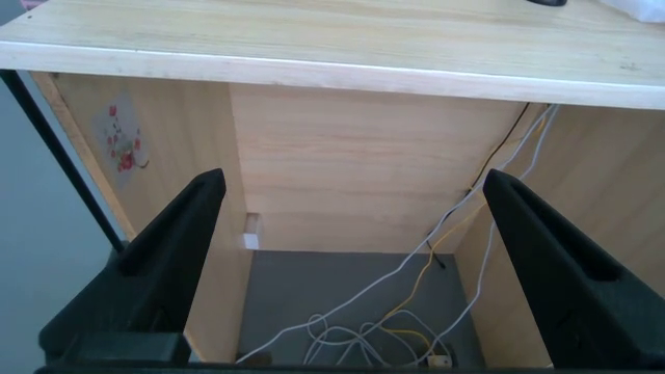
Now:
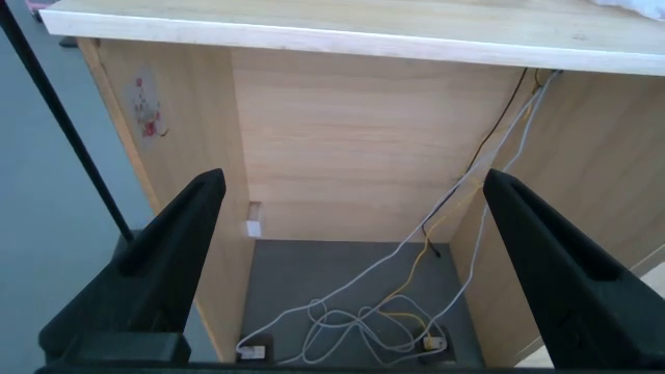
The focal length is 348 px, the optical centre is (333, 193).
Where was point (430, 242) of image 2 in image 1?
[435, 254]
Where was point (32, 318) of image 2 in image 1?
[19, 336]
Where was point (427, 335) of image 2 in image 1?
[432, 353]
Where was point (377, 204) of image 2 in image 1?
[380, 216]
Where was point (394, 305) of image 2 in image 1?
[397, 321]
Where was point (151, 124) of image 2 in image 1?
[128, 155]
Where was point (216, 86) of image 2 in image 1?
[209, 100]
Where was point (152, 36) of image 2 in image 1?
[114, 71]
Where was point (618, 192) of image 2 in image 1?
[642, 216]
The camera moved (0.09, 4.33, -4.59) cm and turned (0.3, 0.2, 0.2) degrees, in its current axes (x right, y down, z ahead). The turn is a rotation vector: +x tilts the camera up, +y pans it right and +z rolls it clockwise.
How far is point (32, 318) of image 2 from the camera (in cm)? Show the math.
Match in image 1: (19, 336)
Lens distortion: small
Without the rotation = (19, 336) rotated by (-0.3, -0.2, -0.2) degrees = (17, 340)
Shift in y = 340 − 318 = 22 px
Pixels from centre = 340 − 193 = 147 px
Depth = (focal length × move down − pixels from centre × move ahead) ÷ shift = (348 × 4.33 − 147 × (-4.59)) ÷ 22 = (1506.84 − (-674.73)) ÷ 22 = 2181.57 ÷ 22 = 99.2 cm
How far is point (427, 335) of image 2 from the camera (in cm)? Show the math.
Match in image 1: (432, 353)
Lens distortion: small
Without the rotation = (432, 353) rotated by (-0.3, -0.2, -0.2) degrees = (431, 355)
Shift in y = 355 − 335 = 20 px
Pixels from centre = 355 − 193 = 162 px
Depth = (focal length × move down − pixels from centre × move ahead) ÷ shift = (348 × 4.33 − 162 × (-4.59)) ÷ 20 = (1506.84 − (-743.58)) ÷ 20 = 2250.42 ÷ 20 = 112.5 cm
